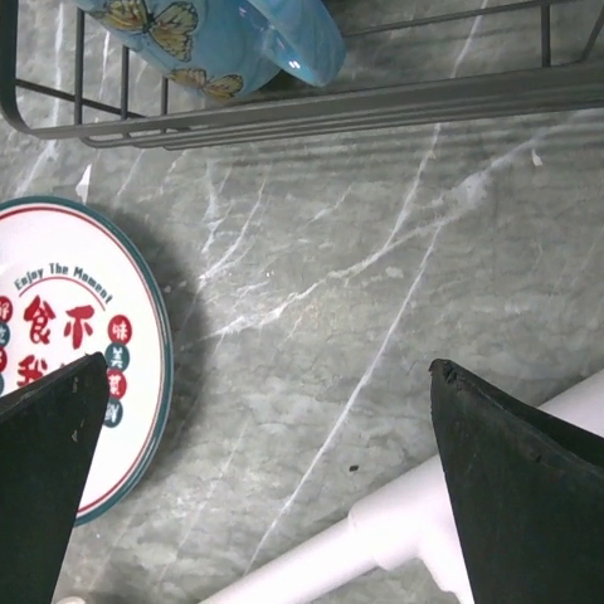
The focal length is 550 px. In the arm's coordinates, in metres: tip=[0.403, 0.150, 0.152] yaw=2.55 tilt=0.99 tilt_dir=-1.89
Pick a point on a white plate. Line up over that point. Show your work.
White plate: at (42, 296)
Going straight down, the gripper lands at: (377, 353)
Gap right in the picture ≈ -0.213 m
Gap up in the picture ≈ 0.033 m
Picture right, in the arm's axes = (cos(yaw), sin(yaw)) = (cos(2.55), sin(2.55)) = (-0.830, 0.558)
Picture up, in the arm's axes = (-sin(yaw), cos(yaw)) = (-0.558, -0.830)
Move = gap right × picture right + gap up × picture up = -0.213 × (-0.830, 0.558) + 0.033 × (-0.558, -0.830) = (0.158, -0.146) m
New position = tip + move = (0.403, 0.150) + (0.158, -0.146) = (0.561, 0.004) m
Length of the move = √(0.158² + (-0.146)²) = 0.215 m
Lined up before moving (within 0.02 m)? 0.215 ≥ 0.02, so no
